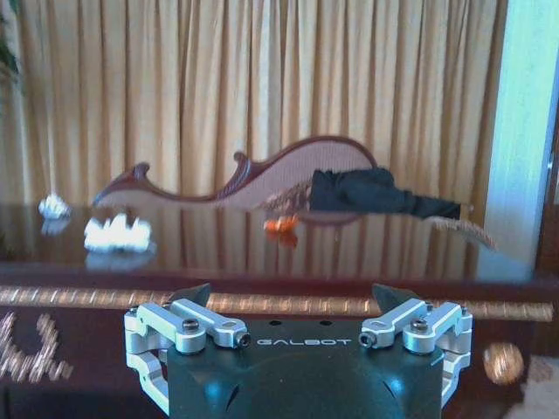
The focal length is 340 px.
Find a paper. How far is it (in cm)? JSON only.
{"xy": [117, 231], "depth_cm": 43.0}
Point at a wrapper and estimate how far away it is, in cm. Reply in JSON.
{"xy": [281, 224], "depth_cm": 56.6}
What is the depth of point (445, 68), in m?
2.328
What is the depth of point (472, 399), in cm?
39.3
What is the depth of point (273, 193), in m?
1.757
